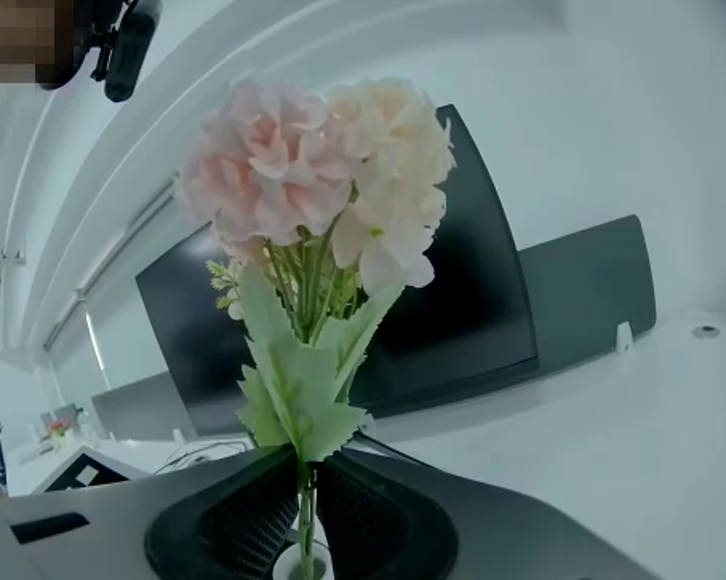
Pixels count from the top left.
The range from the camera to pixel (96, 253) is 33.9 in.
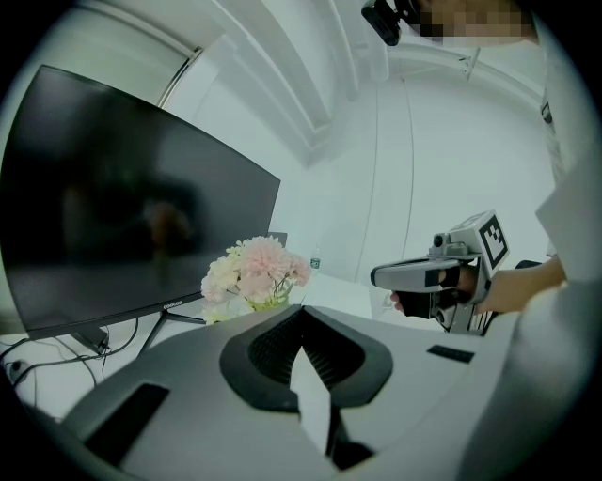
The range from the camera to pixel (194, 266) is 10.1 in.
